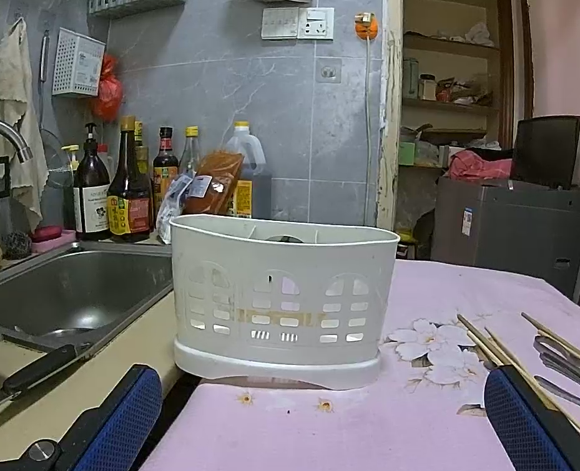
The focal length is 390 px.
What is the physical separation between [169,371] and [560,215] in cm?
138.9

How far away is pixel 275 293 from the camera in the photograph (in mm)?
286

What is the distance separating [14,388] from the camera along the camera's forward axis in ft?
0.745

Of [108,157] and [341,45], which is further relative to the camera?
[108,157]

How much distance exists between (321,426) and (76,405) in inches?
7.72

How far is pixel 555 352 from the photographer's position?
13.08 inches

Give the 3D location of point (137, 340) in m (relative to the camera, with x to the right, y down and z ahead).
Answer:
(-0.159, 0.106, 0.365)

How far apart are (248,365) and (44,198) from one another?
0.715 metres

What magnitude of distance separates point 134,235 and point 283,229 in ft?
1.744

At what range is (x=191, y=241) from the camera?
0.292 m

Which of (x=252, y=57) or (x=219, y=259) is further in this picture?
(x=252, y=57)

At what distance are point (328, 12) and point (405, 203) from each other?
1498 millimetres

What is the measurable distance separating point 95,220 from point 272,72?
527mm

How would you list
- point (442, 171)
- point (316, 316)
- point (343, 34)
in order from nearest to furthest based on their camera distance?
point (316, 316) → point (343, 34) → point (442, 171)

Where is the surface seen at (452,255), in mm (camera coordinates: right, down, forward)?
(646, 75, 1433)

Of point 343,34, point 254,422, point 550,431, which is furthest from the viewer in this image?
point 343,34

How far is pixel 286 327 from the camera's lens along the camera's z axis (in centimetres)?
29.2

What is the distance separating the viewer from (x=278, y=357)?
298 mm

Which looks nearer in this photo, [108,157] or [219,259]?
[219,259]

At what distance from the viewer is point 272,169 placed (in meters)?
0.905

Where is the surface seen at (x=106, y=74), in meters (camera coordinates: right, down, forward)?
(-0.473, -0.414, 0.839)

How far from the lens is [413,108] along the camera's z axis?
6.615 ft
